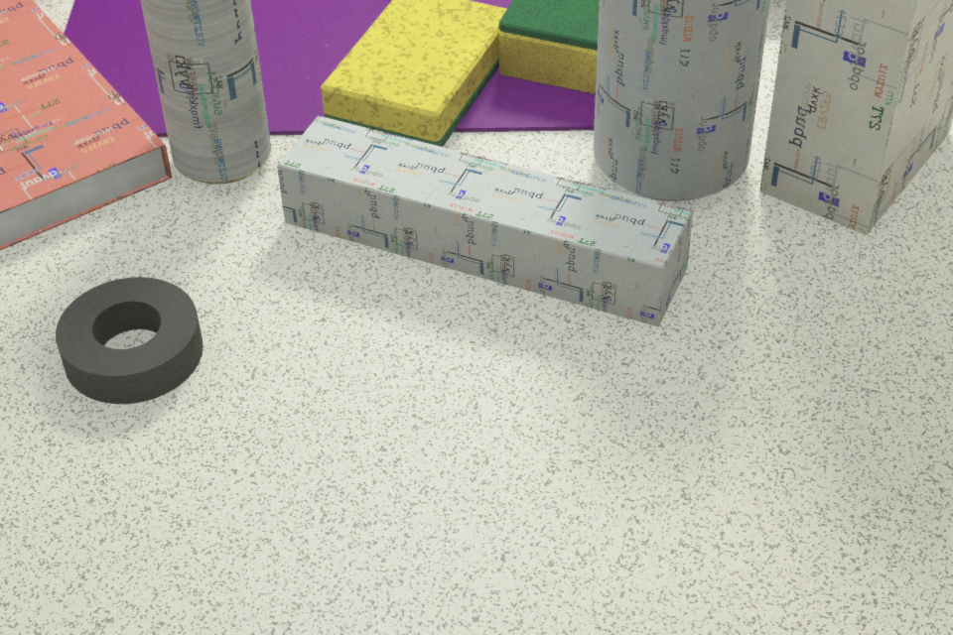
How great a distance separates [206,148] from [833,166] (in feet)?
1.04

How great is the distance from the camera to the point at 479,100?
2.852 ft

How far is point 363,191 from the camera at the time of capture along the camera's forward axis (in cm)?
76.1

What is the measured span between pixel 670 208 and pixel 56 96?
34.6cm

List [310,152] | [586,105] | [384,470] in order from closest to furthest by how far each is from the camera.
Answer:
[384,470] < [310,152] < [586,105]

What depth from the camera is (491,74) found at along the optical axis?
88.2 cm

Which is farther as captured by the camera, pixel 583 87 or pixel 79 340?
pixel 583 87

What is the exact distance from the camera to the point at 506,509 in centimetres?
66.5

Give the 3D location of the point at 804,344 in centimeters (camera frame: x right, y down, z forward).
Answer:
(15.5, 1.3, 73.2)

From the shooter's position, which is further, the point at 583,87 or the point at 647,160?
the point at 583,87

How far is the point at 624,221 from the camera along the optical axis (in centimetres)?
73.7

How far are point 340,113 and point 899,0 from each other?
30.7cm

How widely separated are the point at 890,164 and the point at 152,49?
37.2 cm

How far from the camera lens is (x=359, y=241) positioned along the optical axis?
30.97 inches

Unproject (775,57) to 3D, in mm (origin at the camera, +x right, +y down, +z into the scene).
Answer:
(174, -151, 899)

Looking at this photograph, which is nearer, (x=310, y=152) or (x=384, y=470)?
(x=384, y=470)

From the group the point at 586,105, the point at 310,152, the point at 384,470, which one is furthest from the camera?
the point at 586,105

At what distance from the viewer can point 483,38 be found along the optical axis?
2.844 ft

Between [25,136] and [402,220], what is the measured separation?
216 millimetres

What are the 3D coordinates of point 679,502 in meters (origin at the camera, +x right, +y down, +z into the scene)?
(0.087, 0.080, 0.666)

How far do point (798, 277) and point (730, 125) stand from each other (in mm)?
83

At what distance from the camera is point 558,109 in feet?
2.83

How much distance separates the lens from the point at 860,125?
2.450ft
